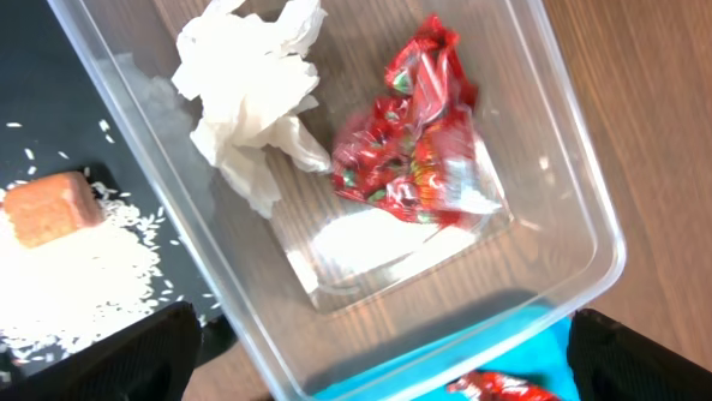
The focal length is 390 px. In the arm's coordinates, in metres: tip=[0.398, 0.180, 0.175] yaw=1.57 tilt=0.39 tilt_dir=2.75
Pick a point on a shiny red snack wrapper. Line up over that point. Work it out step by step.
Shiny red snack wrapper: at (478, 383)
Going straight down, the gripper lands at: (343, 209)
Gap right in the image ≈ 0.101 m
Gap up in the image ≈ -0.132 m
Image right, in the arm's axes = (cos(yaw), sin(yaw)) = (cos(1.57), sin(1.57)) = (0.001, 1.000)
Image up, in the arm's axes = (-sin(yaw), cos(yaw)) = (-1.000, 0.001)
Move = gap right × image right + gap up × image up = 0.101 × (0.001, 1.000) + (-0.132) × (-1.000, 0.001) = (0.132, 0.101) m
New position = tip + move = (0.398, 0.180) + (0.132, 0.101) = (0.530, 0.281) m
Length of the move = √(0.132² + 0.101²) = 0.166 m
Lined up before moving (within 0.02 m)? 0.166 ≥ 0.02, so no
